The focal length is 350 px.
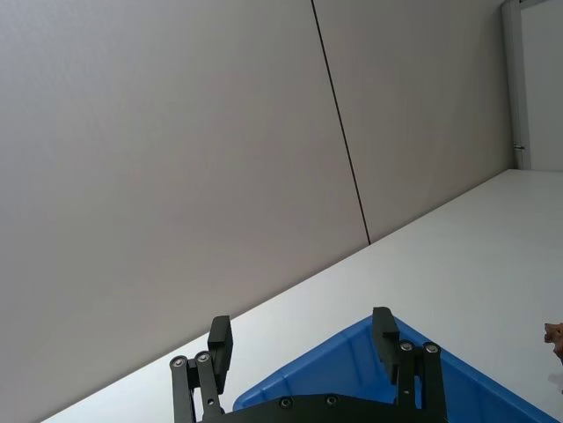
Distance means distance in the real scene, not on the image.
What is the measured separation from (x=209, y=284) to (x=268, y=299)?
109 millimetres

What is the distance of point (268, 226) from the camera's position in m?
0.570

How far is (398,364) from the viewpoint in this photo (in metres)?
0.156

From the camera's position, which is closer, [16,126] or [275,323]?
[16,126]

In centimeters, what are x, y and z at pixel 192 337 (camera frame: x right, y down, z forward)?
(-14.2, 20.5, 54.0)

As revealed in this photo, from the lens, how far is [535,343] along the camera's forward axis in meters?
0.362

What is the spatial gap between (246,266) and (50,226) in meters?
0.278

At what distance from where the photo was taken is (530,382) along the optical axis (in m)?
0.325

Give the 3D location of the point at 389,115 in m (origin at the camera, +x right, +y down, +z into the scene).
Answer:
(0.195, -0.166, 0.635)

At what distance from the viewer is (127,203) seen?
47.1 centimetres

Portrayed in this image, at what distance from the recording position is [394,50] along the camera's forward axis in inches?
24.19

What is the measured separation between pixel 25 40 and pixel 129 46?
110 millimetres

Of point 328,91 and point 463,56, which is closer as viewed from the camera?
point 328,91

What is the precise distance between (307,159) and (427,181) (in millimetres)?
283

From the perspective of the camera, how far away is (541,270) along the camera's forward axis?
0.460 meters

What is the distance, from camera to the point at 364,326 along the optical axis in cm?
35.5

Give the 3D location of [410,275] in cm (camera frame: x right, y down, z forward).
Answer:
(19.7, 10.7, 53.5)

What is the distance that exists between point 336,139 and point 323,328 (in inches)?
12.16

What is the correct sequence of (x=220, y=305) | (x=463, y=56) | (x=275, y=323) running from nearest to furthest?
(x=275, y=323), (x=220, y=305), (x=463, y=56)

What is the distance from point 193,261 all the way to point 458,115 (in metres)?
0.594

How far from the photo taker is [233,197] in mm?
535

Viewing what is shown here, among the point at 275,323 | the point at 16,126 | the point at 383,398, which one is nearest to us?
the point at 383,398
